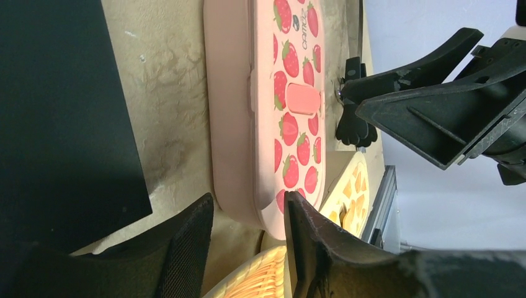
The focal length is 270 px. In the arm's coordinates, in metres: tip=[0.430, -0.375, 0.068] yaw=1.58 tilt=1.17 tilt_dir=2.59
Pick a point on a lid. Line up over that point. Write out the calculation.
Lid: at (287, 77)
Where the gripper would land: (250, 194)
Offset right in the picture ≈ 0.026 m
Offset up in the picture ≈ 0.072 m
Picture right, in the arm's axes = (cos(yaw), sin(yaw)) = (cos(1.58), sin(1.58)) = (-0.009, 1.000)
Picture up, in the arm's axes = (-sin(yaw), cos(yaw)) = (-1.000, -0.009)
Move = offset right * picture right + offset up * picture up = 0.026 * (-0.009, 1.000) + 0.072 * (-1.000, -0.009) = (-0.072, 0.025) m
Goal = tip + move = (0.430, -0.375) + (-0.072, 0.025) = (0.358, -0.350) m
Length of the move = sqrt((-0.072)^2 + 0.025^2) = 0.076 m
Lined up to begin with (within 0.02 m)? 0.076 >= 0.02, so no
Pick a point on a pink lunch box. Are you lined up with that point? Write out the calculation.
Pink lunch box: at (263, 34)
Where the gripper would land: (250, 194)
Offset right in the picture ≈ 0.000 m
Offset up in the picture ≈ 0.089 m
Picture right, in the arm's axes = (cos(yaw), sin(yaw)) = (cos(1.58), sin(1.58)) = (-0.009, 1.000)
Picture up, in the arm's axes = (-sin(yaw), cos(yaw)) = (-1.000, -0.009)
Move = offset right * picture right + offset up * picture up = 0.000 * (-0.009, 1.000) + 0.089 * (-1.000, -0.009) = (-0.089, -0.001) m
Goal = tip + move = (0.430, -0.375) + (-0.089, -0.001) = (0.341, -0.376) m
Length of the move = sqrt((-0.089)^2 + (-0.001)^2) = 0.089 m
Lined up (within 0.02 m)? 0.089 >= 0.02, so no
